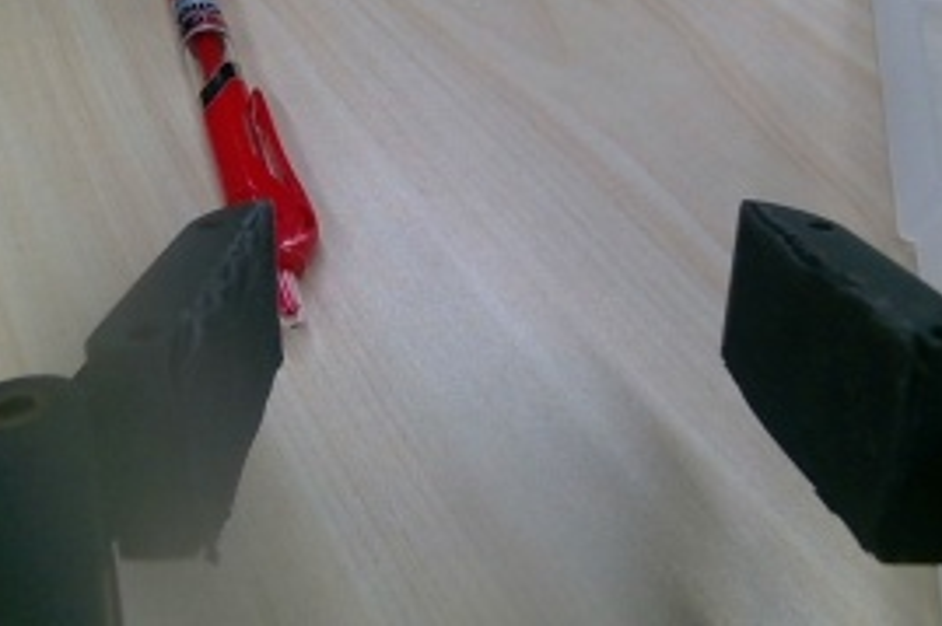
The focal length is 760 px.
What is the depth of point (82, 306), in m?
0.147
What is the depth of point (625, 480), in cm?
12.3
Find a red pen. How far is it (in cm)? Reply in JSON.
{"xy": [260, 180], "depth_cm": 15.5}
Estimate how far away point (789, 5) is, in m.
0.185
